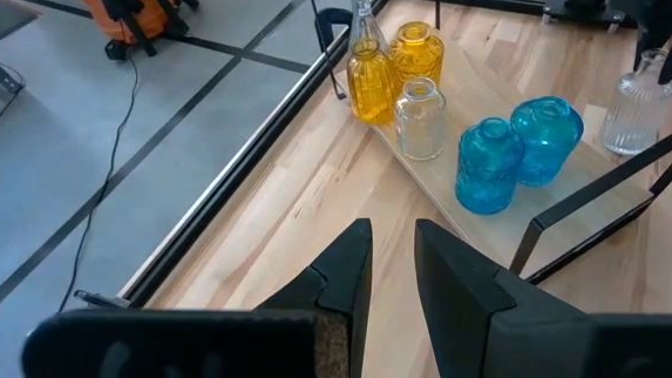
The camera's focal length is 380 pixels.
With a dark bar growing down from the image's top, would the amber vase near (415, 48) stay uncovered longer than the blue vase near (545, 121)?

no

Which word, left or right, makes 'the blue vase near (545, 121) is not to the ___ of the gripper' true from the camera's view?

left

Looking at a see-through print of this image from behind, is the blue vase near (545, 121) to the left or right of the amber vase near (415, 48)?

left

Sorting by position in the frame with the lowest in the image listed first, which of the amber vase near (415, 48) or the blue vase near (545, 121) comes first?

the blue vase

